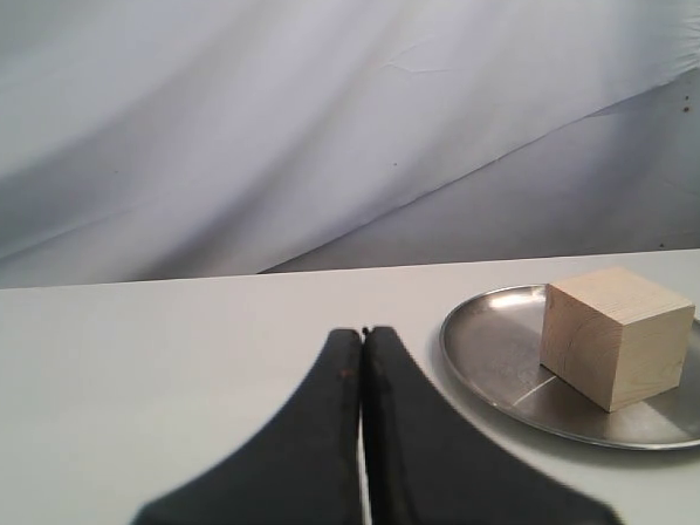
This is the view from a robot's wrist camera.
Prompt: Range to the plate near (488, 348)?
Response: Approx. 42.5 cm

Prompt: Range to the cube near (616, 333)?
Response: Approx. 33.6 cm

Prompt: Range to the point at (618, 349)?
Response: Approx. 33.8 cm

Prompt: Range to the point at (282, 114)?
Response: Approx. 65.1 cm

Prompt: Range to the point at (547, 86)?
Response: Approx. 68.4 cm

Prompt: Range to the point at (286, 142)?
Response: Approx. 66.7 cm

